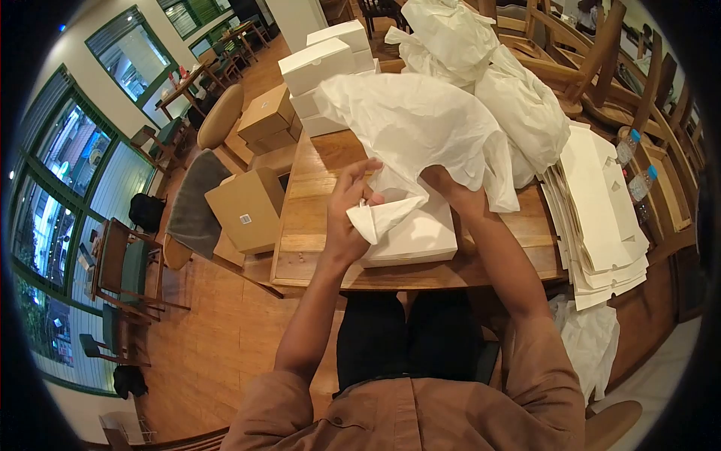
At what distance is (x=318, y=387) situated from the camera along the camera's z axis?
0.999 m

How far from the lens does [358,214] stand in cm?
25.6

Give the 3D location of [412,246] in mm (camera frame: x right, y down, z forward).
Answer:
(77, 36, 344)

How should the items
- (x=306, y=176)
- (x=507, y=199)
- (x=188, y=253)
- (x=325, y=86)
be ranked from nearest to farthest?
(x=507, y=199) → (x=325, y=86) → (x=306, y=176) → (x=188, y=253)

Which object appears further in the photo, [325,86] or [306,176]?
[306,176]

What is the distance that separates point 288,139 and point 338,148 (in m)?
0.523

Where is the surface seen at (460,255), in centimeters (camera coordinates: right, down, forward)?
(17.8, 5.8, 38.6)

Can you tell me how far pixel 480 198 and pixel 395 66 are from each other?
72.6 cm

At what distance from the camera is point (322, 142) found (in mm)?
591

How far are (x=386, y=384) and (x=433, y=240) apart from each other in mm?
271

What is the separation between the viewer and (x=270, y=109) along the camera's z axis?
872 mm

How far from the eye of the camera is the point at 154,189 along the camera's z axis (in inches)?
81.06

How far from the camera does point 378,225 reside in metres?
0.250

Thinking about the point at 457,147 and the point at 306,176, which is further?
the point at 306,176

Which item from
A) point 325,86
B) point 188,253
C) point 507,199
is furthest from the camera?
point 188,253

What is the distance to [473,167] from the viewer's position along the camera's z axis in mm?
289

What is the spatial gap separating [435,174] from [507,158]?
108 millimetres

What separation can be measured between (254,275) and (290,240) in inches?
20.86

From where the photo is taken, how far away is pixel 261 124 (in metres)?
0.897

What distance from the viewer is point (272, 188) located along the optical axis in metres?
0.699

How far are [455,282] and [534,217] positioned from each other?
0.735 ft

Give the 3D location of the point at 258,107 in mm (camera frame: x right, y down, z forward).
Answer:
(-501, -558, 943)
